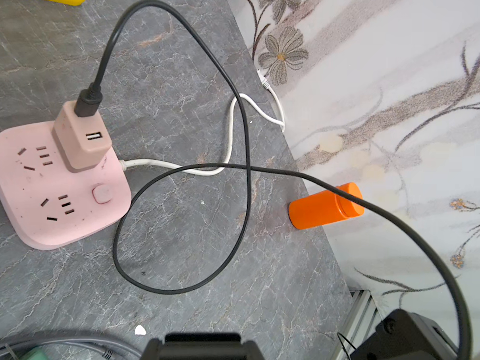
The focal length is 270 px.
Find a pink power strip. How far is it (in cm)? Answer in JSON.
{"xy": [61, 203], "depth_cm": 22.2}
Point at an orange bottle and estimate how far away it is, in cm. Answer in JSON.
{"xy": [323, 208], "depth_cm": 45.0}
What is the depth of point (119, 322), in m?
0.256
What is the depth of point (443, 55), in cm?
43.2
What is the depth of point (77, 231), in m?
0.224
